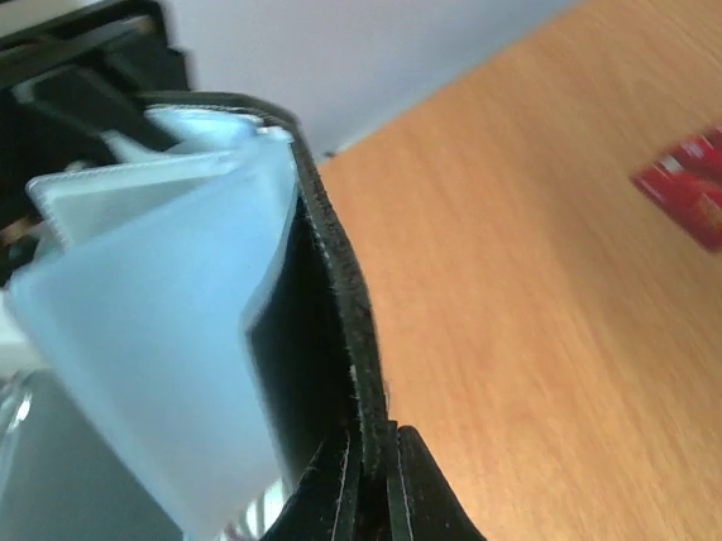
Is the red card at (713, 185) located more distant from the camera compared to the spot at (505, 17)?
no
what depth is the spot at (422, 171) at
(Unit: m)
~0.497 meters
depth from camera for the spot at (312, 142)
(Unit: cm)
~65.8 centimeters
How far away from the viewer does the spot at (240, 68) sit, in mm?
~567 millimeters
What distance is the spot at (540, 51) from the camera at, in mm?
~485 millimeters
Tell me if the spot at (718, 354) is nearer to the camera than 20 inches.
yes
